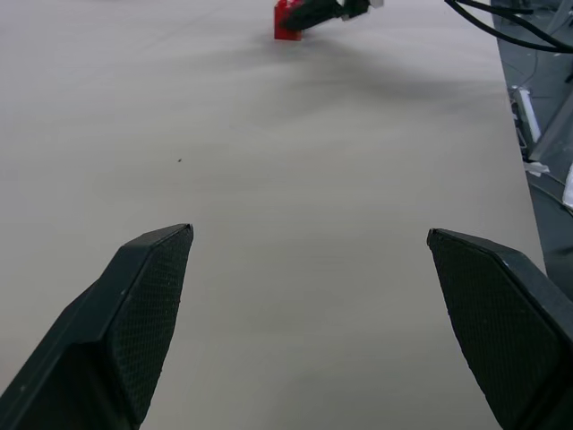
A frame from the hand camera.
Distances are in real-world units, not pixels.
How far does pixel [533, 266] sit from pixel [489, 343]? -> around 19 mm
Pixel [504, 132] vs pixel [519, 296]: how much deeper into the scene is the first? -> around 229 mm
please estimate depth for pixel [533, 266] -> around 73 mm
Can you tell me which is farther away, pixel [489, 343] or pixel [283, 31]? -> pixel [283, 31]
